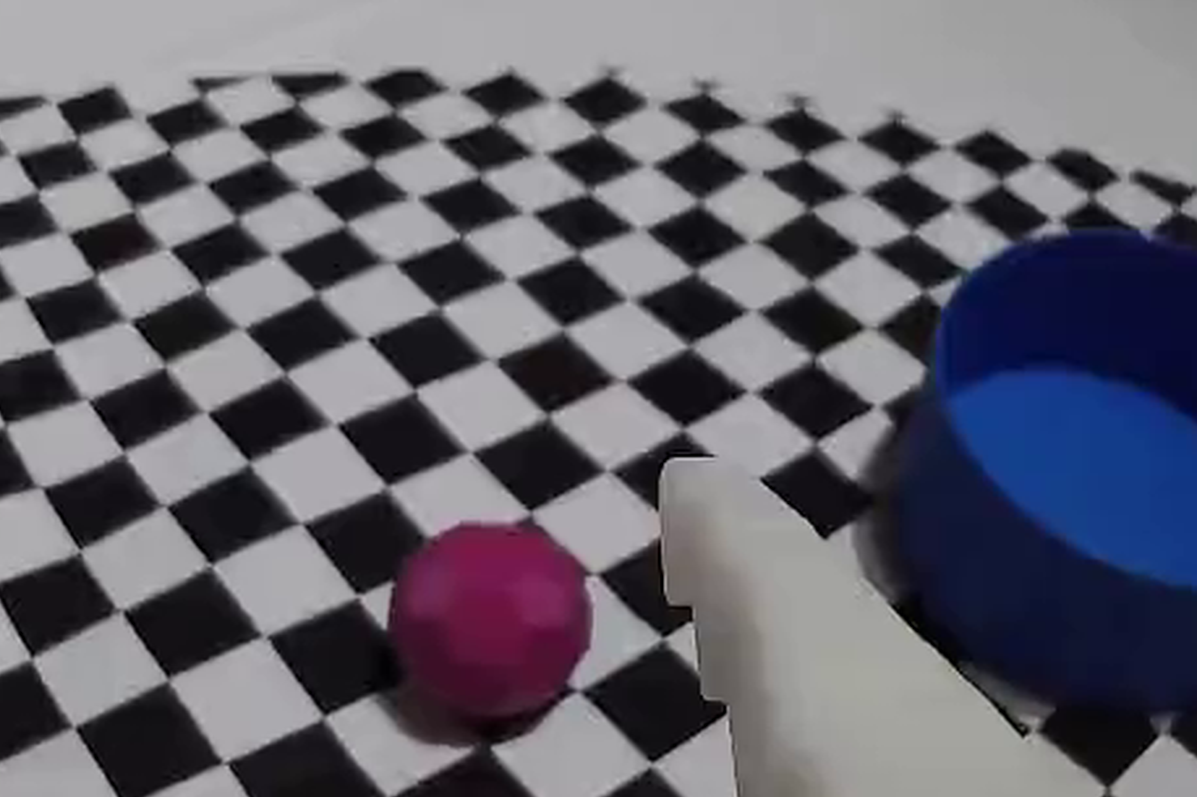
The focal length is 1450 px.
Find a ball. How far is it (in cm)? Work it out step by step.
Position in the image: (495, 615)
Opposite edges: (387, 632), (591, 623)
Size in pixels = sqrt((591 - 387)^2 + (632 - 623)^2) = 204 px
Physical size: about 3.4 cm
Depth = focal length * physical size / size in pixels = 1450 * 3.4 / 204 = 24.2 cm
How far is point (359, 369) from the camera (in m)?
0.309
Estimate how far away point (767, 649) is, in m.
0.093
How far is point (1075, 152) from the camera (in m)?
0.403
